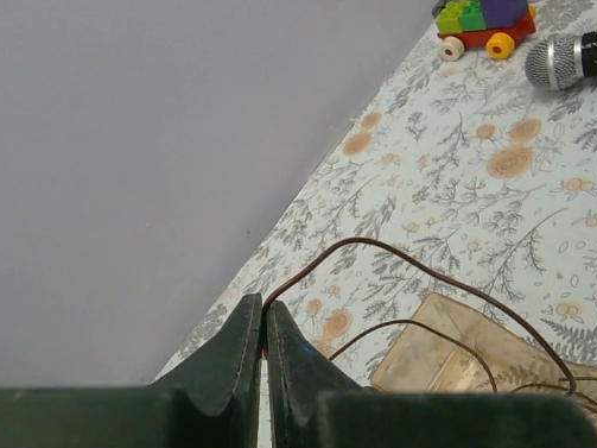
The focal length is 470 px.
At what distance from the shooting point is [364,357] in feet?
1.34

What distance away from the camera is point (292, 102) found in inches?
23.46

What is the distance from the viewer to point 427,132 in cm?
54.4

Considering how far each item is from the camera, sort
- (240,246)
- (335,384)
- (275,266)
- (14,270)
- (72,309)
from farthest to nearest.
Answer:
(240,246) → (275,266) → (72,309) → (14,270) → (335,384)

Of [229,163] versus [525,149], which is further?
[229,163]

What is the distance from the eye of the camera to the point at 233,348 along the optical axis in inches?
3.76

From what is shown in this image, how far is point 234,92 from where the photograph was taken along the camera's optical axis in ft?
1.78

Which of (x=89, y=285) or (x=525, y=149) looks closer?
(x=525, y=149)

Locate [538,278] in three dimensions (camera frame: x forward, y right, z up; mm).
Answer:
(368, 185, -43)

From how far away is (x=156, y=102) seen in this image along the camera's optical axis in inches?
19.19

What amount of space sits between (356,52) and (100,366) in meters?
0.51

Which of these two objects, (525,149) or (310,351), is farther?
(525,149)

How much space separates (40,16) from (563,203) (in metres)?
0.48

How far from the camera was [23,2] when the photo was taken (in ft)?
1.30

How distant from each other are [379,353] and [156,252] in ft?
0.90

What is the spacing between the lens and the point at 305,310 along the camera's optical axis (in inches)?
18.94

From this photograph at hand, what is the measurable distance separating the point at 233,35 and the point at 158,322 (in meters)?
0.34

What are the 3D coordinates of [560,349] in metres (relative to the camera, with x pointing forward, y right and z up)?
(0.327, 0.182, -0.087)

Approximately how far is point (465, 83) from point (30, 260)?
0.51 meters

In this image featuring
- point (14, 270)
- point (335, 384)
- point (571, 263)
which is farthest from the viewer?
point (14, 270)

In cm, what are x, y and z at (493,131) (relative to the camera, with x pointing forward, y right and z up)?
(49.0, 19.7, 9.3)

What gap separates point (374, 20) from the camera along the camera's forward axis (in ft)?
2.12

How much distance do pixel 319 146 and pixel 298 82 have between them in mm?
90
